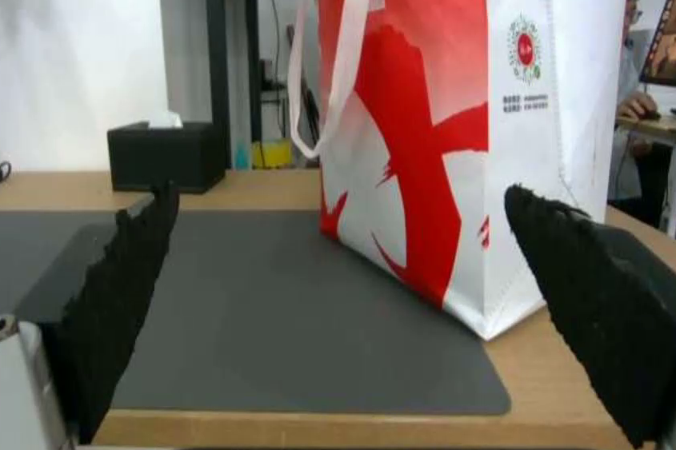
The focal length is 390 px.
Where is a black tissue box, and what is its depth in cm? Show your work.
Location: (149, 156)
Endpoints: (109, 156), (225, 158)
Size in the image = sqrt((225 - 109)**2 + (158 - 156)**2) = 116 px
Real size ~ 22.8 cm
Depth = focal length * real size / size in the image = 390 * 22.8 / 116 = 76.7 cm
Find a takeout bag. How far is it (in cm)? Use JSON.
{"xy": [472, 20], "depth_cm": 32.1}
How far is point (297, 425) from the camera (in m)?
0.297
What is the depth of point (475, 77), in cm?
32.6
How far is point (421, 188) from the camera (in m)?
0.362
